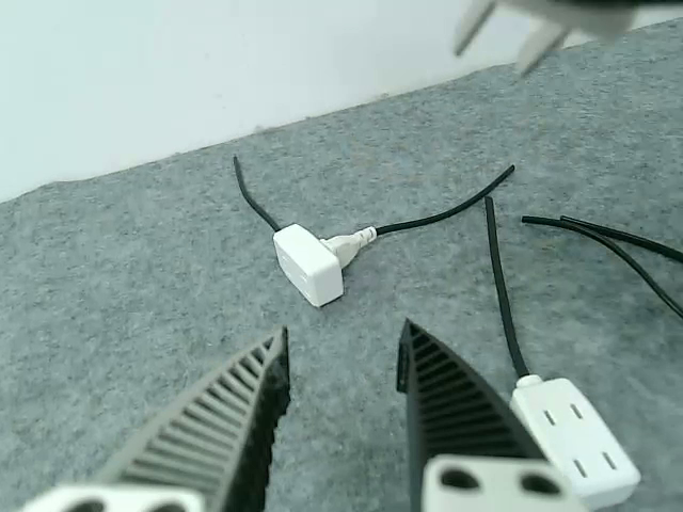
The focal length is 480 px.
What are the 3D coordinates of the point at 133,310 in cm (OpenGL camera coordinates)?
(-12.5, -3.3, -29.5)

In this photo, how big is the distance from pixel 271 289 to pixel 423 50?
0.28m

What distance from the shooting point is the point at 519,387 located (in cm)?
22.0

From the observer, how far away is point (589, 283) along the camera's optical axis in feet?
0.88

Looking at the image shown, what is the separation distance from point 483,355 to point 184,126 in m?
0.31

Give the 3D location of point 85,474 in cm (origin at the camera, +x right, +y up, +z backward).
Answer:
(-11.7, -10.1, -22.3)

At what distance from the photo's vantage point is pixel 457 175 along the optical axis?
0.35 m

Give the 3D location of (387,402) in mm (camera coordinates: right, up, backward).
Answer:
(23, -70, -231)

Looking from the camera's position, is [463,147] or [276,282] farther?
[463,147]

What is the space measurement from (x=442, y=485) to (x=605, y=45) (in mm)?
538

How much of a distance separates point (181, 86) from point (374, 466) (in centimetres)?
32.6

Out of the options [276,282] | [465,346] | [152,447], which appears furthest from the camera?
[276,282]

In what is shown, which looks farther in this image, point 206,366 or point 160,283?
point 160,283

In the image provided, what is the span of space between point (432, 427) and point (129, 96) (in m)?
0.38

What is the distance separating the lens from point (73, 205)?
0.38m

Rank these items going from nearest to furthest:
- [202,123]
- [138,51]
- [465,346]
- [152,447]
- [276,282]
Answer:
1. [152,447]
2. [465,346]
3. [276,282]
4. [138,51]
5. [202,123]

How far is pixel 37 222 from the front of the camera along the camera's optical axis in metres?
0.37

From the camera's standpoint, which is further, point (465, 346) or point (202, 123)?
point (202, 123)

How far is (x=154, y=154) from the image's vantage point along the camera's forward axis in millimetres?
417

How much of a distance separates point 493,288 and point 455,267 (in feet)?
0.09

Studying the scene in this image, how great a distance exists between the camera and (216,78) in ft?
1.30

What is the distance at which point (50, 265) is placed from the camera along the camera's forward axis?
0.33m

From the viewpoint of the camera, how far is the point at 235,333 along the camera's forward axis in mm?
272
